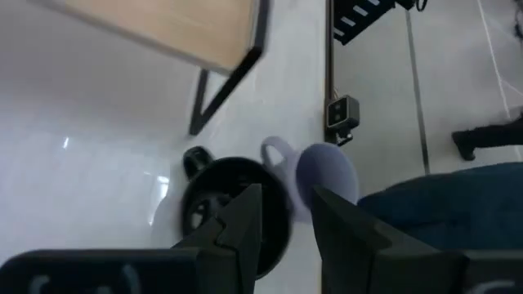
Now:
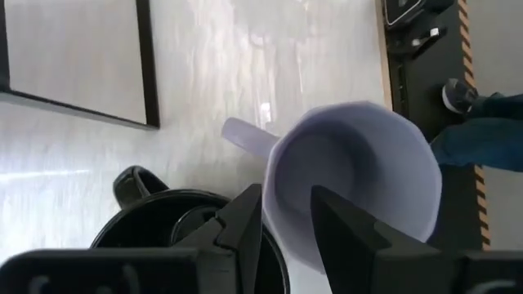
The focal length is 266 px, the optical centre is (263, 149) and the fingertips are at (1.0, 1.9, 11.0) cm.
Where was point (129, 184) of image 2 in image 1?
[192, 159]
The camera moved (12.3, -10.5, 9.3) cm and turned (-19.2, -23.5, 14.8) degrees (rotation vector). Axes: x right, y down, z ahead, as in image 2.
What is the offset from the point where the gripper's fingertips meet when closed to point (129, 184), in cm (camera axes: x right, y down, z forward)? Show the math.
Same point in image 1: (192, 159)
Lens distortion: small
Without the rotation = (192, 159) rotated by (19.2, 23.5, -14.8) degrees = (295, 72)
Disparity in x = 295 - 129 = 166 px
Pixels from centre = 295 - 263 = 32 px
Depth = (focal length × move right - pixels from centre × move ahead) / disparity = (266 × 12.3 - 32 × 9.3) / 166 = (3271.8 - 297.6) / 166 = 2974.2 / 166 = 17.9 cm
Right of the camera = (x - centre x) × depth / focal length = (129 - 263) × 17.9 / 266 = -9.0 cm
Down from the camera = (y - centre y) × depth / focal length = (184 - 149) × 17.9 / 266 = 2.4 cm
Offset = (right, down, depth) - fingertips = (-9.0, 2.4, 17.9) - (1.0, 1.9, 11.0) = (-10.0, 0.5, 6.9) cm
Between the fingers? no
